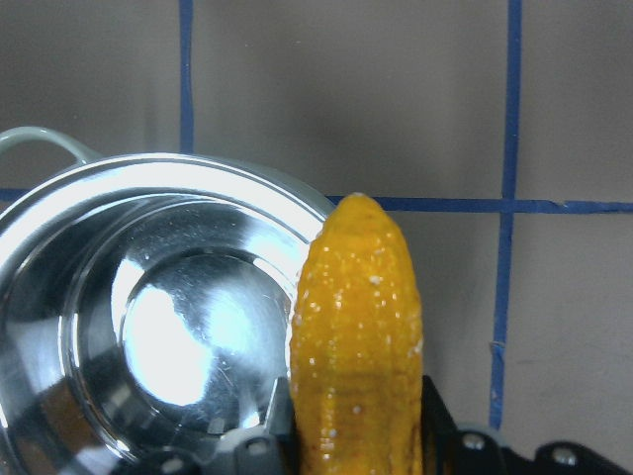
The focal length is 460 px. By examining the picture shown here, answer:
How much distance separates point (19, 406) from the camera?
23.7 centimetres

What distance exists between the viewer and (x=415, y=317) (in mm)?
137

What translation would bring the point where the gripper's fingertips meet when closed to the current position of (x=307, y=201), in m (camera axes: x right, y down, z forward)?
(-0.018, -0.075, 0.043)

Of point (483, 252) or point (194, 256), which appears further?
point (483, 252)

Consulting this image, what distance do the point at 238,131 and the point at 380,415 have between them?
0.265m

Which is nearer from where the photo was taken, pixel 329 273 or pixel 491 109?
pixel 329 273

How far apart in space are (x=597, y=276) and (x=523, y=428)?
5.16 inches

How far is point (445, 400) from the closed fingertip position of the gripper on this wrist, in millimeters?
225

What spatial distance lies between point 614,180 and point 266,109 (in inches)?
10.45

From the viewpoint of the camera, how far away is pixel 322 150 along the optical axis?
13.55 inches

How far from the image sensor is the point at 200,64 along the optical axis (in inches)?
13.47

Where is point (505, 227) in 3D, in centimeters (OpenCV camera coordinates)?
(13.8, -0.5, 34.5)

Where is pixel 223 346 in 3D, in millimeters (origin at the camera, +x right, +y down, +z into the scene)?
(-65, 73, 298)

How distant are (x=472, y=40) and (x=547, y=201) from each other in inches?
5.19

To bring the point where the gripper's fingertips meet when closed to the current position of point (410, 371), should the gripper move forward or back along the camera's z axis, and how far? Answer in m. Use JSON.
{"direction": "back", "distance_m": 0.028}

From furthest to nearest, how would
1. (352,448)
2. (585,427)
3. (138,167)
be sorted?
(585,427) → (138,167) → (352,448)

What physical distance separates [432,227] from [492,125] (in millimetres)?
87

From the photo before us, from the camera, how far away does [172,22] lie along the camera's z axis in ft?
1.117

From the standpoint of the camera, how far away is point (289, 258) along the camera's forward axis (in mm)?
272

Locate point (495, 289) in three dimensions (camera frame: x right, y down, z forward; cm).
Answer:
(13.1, 4.2, 34.9)

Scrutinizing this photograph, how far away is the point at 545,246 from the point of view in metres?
0.345

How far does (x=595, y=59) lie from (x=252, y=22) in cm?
25.4

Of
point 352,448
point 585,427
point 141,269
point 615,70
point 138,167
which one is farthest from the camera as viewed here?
point 585,427

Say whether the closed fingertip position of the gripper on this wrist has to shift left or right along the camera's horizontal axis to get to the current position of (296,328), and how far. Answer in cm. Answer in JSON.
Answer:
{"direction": "left", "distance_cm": 1.9}

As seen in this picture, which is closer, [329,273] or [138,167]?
[329,273]

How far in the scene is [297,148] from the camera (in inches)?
13.57

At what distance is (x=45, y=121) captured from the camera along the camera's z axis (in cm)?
34.9
